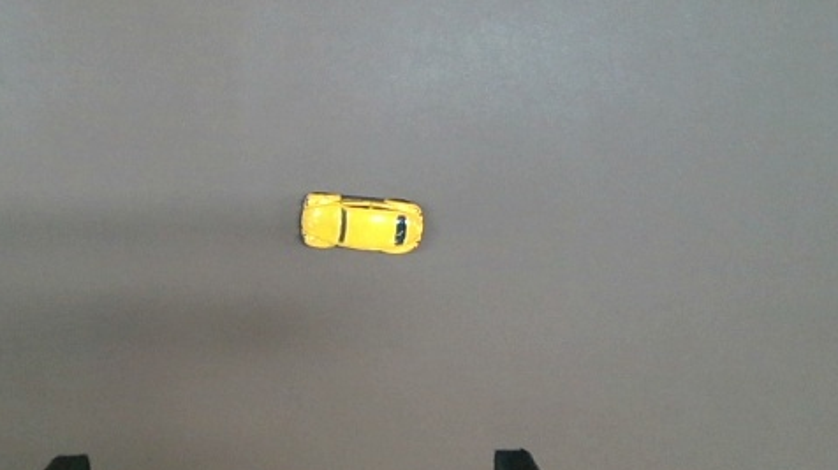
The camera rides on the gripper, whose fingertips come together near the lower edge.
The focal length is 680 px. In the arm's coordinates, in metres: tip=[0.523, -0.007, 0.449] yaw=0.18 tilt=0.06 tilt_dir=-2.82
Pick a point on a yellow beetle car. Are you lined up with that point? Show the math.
Yellow beetle car: pixel (368, 224)
Spot straight below the gripper: (352, 224)
Gap right in the picture ≈ 0.013 m
Gap up in the picture ≈ 0.000 m
Picture right, in the arm's axes = (cos(yaw), sin(yaw)) = (cos(0.18), sin(0.18)) = (0.984, 0.179)
Picture up, in the arm's axes = (-sin(yaw), cos(yaw)) = (-0.179, 0.984)
Move = gap right * picture right + gap up * picture up = 0.013 * (0.984, 0.179) + 0.000 * (-0.179, 0.984) = (0.013, 0.002) m
Goal = tip + move = (0.523, -0.007) + (0.013, 0.002) = (0.536, -0.005) m
Distance to move = sqrt(0.013^2 + 0.002^2) = 0.013 m
Lined up (within 0.02 m)? 0.013 < 0.02, so yes
